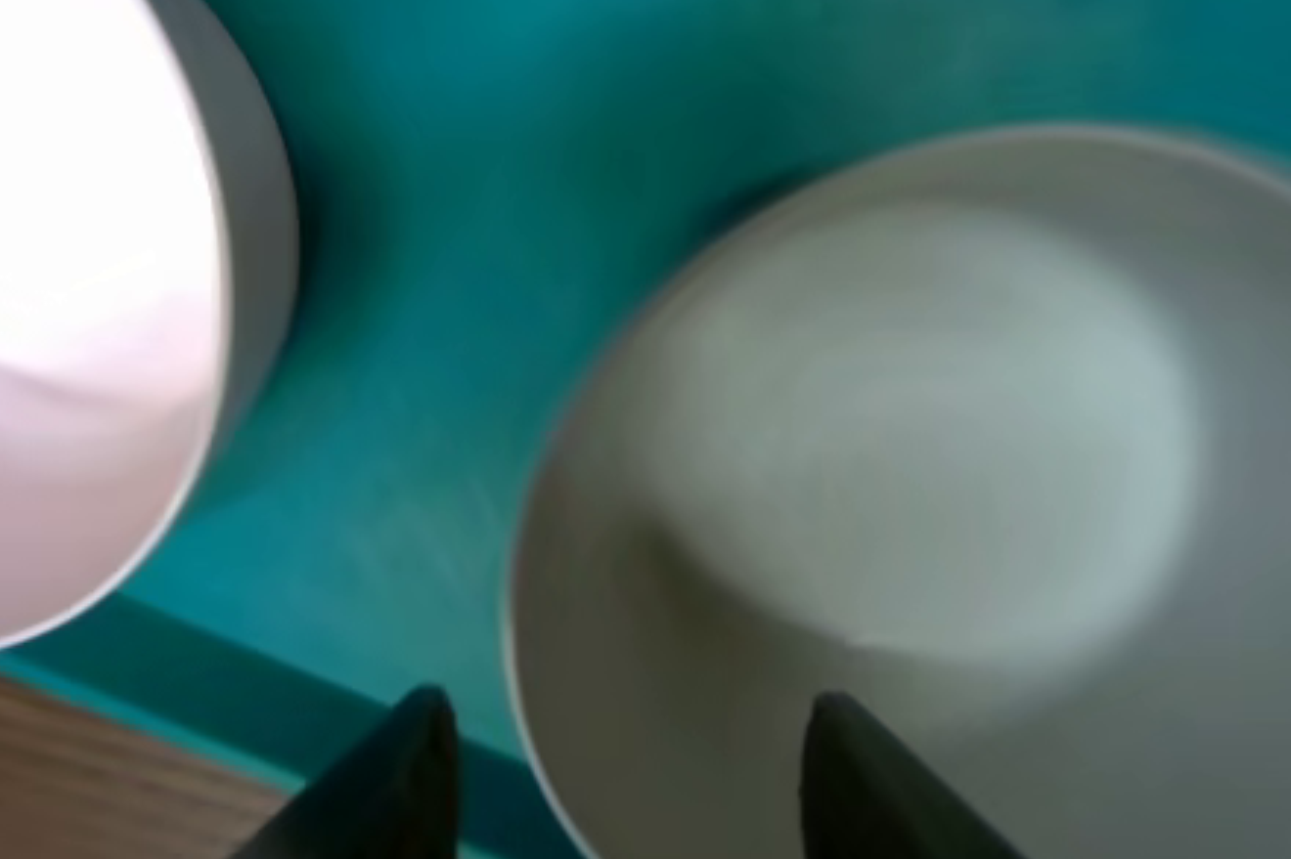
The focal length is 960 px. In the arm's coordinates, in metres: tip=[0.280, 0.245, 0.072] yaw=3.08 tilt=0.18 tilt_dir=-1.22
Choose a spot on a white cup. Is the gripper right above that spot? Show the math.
White cup: pixel (1028, 464)
Spot straight below the gripper: (653, 509)
Gap right in the picture ≈ 0.061 m
Gap up in the picture ≈ 0.007 m
Picture right, in the arm's axes = (cos(yaw), sin(yaw)) = (cos(3.08), sin(3.08)) = (-0.998, 0.062)
Picture up, in the arm's axes = (-sin(yaw), cos(yaw)) = (-0.062, -0.998)
Move = gap right × picture right + gap up × picture up = 0.061 × (-0.998, 0.062) + 0.007 × (-0.062, -0.998) = (-0.061, -0.003) m
Target = tip + move = (0.280, 0.245) + (-0.061, -0.003) = (0.219, 0.242) m
Length of the move = √((-0.061)² + (-0.003)²) = 0.061 m
Lined up (within 0.02 m)? 0.061 ≥ 0.02, so no
